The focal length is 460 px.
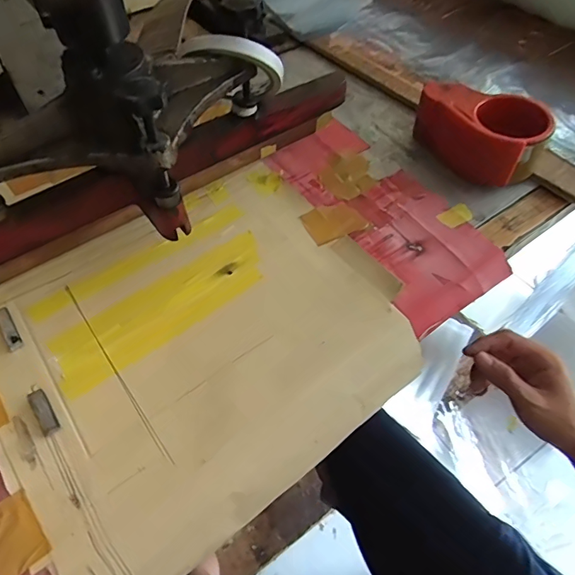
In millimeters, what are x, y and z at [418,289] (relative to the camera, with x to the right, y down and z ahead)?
(118, 1, 417)

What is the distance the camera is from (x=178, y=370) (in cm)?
36.3

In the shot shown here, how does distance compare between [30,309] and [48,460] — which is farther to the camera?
[30,309]

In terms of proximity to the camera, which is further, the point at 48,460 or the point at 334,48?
the point at 334,48

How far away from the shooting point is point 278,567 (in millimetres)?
1044

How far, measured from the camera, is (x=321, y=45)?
654mm

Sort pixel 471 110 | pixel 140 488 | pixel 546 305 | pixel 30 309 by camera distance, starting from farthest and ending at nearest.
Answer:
pixel 546 305, pixel 471 110, pixel 30 309, pixel 140 488

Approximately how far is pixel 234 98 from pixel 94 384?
0.285 m

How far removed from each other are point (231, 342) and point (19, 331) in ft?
0.584

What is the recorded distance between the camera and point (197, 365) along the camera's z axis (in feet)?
1.196

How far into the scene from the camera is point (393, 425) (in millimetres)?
518

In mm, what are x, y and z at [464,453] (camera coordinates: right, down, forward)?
(472, 440, 1240)

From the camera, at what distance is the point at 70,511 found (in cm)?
30.1

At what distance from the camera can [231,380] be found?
0.360 m

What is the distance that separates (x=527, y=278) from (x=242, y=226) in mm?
1405

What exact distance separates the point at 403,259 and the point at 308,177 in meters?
0.143

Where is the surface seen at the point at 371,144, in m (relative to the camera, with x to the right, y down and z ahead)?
(0.099, -0.169, 0.538)

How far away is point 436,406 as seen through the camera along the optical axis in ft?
4.174

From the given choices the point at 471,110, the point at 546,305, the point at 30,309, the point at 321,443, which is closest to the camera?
the point at 321,443

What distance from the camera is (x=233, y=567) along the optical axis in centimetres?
103.0

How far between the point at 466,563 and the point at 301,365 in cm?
28.3

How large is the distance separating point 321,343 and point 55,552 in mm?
230

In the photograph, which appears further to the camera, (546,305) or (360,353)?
(546,305)
